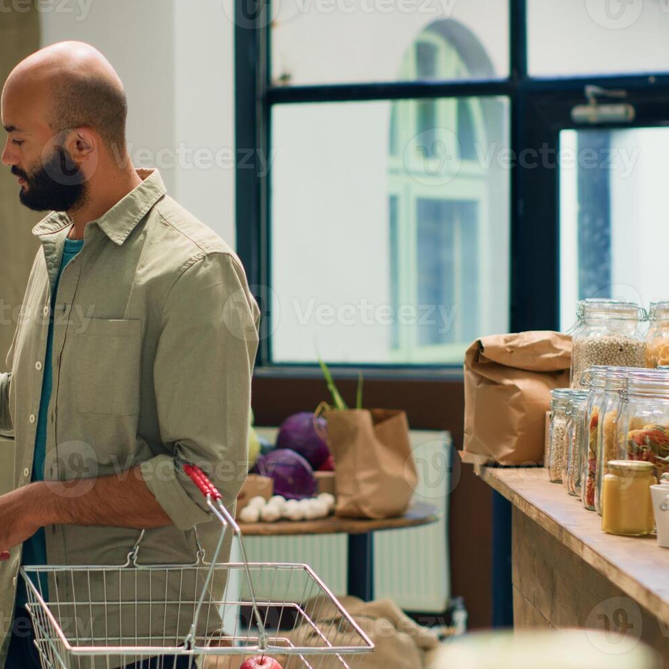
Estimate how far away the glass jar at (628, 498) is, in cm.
407.1
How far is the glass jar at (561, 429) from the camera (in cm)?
447.1
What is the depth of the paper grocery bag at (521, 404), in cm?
466.8
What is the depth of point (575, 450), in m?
4.33
